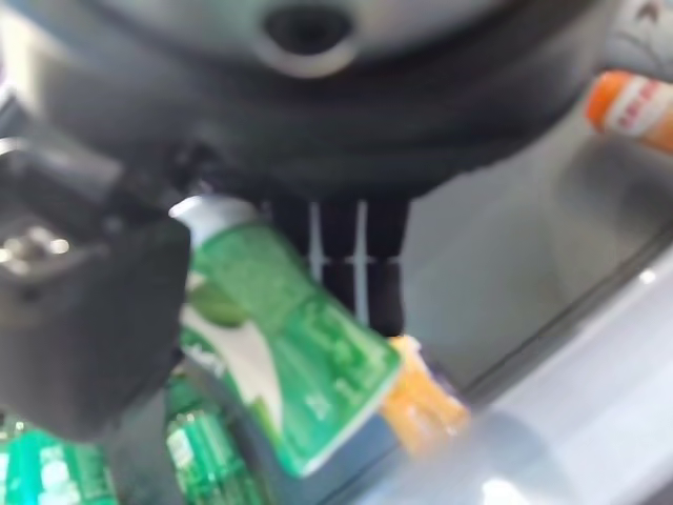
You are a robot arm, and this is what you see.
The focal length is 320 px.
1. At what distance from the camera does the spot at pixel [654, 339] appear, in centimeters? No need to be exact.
Roughly 13 centimeters.
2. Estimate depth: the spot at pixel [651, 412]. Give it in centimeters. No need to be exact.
I'd estimate 11 centimeters.
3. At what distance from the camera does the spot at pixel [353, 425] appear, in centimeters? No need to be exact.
Maybe 8 centimeters.
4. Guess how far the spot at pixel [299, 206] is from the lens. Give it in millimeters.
103 millimeters or so.
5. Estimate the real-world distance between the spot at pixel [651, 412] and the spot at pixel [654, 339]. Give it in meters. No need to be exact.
0.04 meters or so.
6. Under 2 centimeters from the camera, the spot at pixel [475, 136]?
No
